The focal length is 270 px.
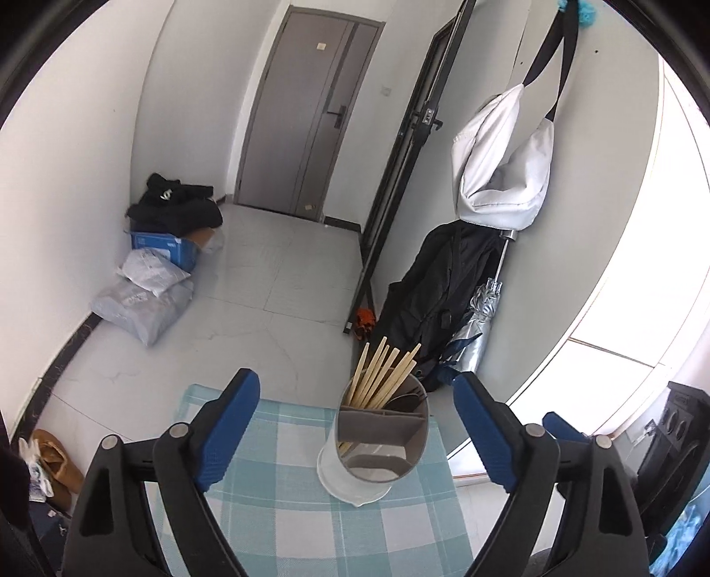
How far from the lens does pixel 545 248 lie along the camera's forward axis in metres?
0.393

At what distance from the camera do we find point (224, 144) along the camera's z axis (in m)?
1.717

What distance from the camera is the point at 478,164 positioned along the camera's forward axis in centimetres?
39.3

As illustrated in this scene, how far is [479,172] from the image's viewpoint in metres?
0.401

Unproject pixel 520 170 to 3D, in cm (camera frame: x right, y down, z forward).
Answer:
(29.1, -23.4, 37.6)

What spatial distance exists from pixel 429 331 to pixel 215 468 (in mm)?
518

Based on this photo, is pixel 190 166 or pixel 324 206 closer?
pixel 190 166

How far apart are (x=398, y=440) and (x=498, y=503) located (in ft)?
2.766

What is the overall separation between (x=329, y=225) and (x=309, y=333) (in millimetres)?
1486

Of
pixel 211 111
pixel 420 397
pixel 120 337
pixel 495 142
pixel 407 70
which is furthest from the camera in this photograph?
pixel 407 70

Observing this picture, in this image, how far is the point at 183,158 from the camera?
1.223 meters

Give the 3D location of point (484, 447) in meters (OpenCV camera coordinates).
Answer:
(0.046, 0.051, 0.080)

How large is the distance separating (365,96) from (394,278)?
1691 mm

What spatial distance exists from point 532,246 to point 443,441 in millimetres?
467

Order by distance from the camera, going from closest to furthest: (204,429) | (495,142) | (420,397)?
(204,429) → (420,397) → (495,142)

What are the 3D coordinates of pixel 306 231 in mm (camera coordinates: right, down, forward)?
(-392, -590, 2159)

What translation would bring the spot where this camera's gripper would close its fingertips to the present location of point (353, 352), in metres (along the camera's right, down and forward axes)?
(-0.006, 0.175, 1.052)

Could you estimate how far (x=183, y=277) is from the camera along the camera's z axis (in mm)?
1040

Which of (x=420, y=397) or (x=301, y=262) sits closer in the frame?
(x=420, y=397)

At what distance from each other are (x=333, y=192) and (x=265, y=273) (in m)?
1.177

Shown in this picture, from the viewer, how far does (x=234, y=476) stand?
0.954 ft

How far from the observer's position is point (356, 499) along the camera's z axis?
29.7 centimetres

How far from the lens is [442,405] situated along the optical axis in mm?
614

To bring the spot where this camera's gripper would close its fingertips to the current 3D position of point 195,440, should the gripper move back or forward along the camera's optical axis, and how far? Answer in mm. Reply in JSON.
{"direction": "back", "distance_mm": 64}

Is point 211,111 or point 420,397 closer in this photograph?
point 420,397

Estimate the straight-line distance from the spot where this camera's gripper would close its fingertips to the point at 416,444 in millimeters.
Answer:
222

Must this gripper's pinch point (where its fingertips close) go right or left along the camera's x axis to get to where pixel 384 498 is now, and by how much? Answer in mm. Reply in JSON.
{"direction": "right", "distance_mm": 44}
